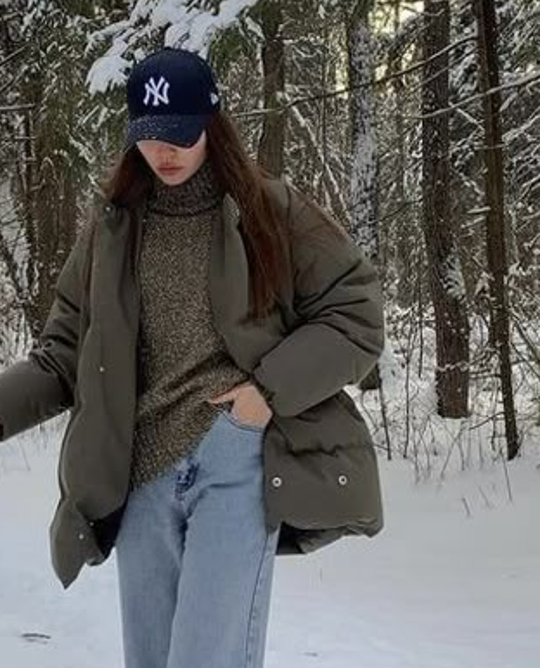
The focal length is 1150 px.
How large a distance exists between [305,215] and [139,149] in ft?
1.32

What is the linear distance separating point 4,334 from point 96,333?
11460mm

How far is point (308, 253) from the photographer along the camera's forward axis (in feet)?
8.36

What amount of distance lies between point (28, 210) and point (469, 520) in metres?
6.64

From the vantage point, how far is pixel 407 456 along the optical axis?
25.9ft

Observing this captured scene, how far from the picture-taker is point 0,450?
333 inches

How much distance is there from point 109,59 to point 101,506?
3.94 m

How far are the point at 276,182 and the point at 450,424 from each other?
7552mm

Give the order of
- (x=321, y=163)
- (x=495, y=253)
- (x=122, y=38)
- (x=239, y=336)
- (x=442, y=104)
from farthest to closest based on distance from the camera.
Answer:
(x=321, y=163) → (x=442, y=104) → (x=495, y=253) → (x=122, y=38) → (x=239, y=336)

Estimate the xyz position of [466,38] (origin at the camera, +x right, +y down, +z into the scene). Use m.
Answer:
(1.57, -2.36, 9.12)

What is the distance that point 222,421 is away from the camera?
248 centimetres

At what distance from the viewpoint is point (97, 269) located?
2566 millimetres

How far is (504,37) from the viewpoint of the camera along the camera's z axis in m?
12.4

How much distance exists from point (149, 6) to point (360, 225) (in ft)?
17.0

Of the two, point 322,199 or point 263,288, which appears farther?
point 322,199

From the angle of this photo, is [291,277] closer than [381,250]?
Yes

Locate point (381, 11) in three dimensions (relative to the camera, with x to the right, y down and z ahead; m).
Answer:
(0.79, -2.28, 8.03)

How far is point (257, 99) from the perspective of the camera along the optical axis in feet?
44.8

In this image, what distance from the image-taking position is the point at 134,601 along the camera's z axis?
260cm

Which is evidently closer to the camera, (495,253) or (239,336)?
(239,336)

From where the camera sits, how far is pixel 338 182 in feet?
68.9

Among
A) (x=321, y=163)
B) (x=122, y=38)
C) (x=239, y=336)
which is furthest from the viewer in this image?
(x=321, y=163)

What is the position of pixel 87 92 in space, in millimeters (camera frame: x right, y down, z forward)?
(-1102, -1458, 6836)
